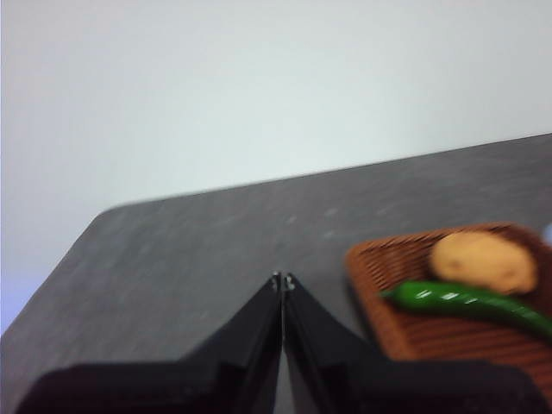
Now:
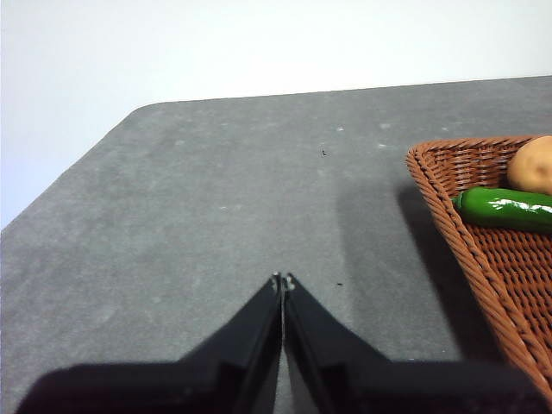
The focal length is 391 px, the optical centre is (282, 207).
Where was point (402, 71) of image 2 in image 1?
[340, 156]
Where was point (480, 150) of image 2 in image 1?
[406, 246]
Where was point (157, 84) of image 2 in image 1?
[118, 188]
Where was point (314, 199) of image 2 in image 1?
hidden
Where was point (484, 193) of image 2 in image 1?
[411, 286]
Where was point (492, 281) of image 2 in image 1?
hidden
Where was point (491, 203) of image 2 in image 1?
[417, 296]
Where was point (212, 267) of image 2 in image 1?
hidden
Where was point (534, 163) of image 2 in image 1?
[448, 259]
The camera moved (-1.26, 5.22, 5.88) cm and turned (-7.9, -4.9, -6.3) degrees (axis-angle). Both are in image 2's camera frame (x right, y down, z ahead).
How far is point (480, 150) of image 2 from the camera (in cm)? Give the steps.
In image 1: (406, 246)
Lens distortion: small
Without the rotation = (406, 246) rotated by (7.9, 4.9, 6.3) degrees = (441, 208)
Shift in y = 208 − 150 = 58 px
Pixels from centre = 208 − 207 = 1 px
Depth = (focal length × move down − pixels from centre × move ahead) ÷ shift = (391 × 5.22 − 1 × 5.88) ÷ 58 = (2041.02 − 5.88) ÷ 58 = 2035.14 ÷ 58 = 35.1 cm
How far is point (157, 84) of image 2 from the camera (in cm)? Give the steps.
In image 1: (118, 188)
Lens distortion: small
Without the rotation = (118, 188) rotated by (7.9, 4.9, 6.3) degrees = (159, 119)
Shift in y = 119 − 84 = 35 px
Pixels from centre = 119 − 207 = -88 px
Depth = (focal length × move down − pixels from centre × move ahead) ÷ shift = (391 × 5.22 − (-88) × 5.88) ÷ 35 = (2041.02 − (-517.44)) ÷ 35 = 2558.46 ÷ 35 = 73.1 cm
